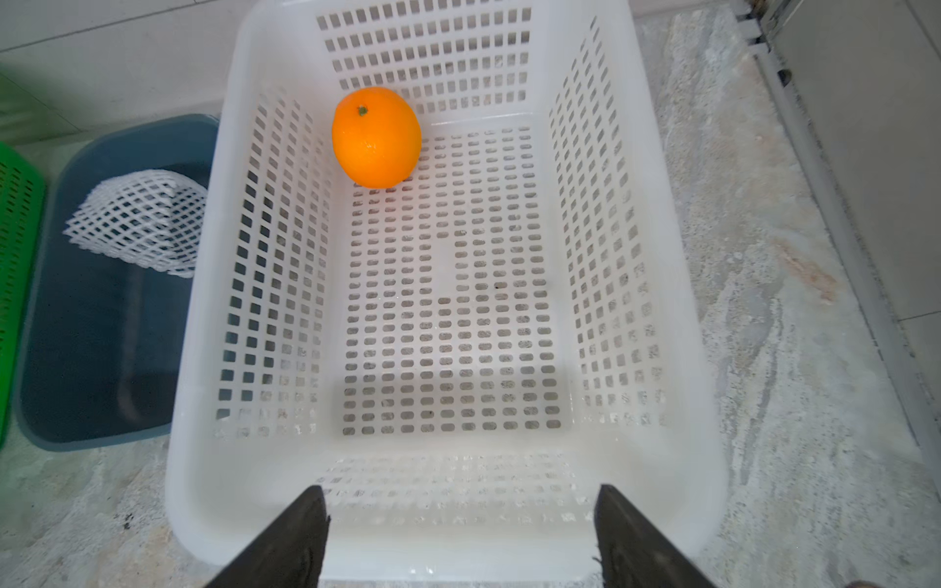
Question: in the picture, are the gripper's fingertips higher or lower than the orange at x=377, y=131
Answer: In the picture, the gripper's fingertips appear lower than the orange at x=377, y=131.

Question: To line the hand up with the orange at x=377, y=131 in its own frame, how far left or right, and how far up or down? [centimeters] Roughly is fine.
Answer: It's 7 cm to the left and 9 cm up in the gripper's frame.

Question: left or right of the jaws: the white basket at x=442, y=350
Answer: Looks like left.

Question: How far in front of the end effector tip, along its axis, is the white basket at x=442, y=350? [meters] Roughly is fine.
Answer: 0.17 m more.

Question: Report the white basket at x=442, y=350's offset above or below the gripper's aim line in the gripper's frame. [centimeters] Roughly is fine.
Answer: Shift 6 cm down.

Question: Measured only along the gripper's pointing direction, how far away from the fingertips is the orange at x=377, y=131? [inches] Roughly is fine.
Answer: Approximately 9 in.

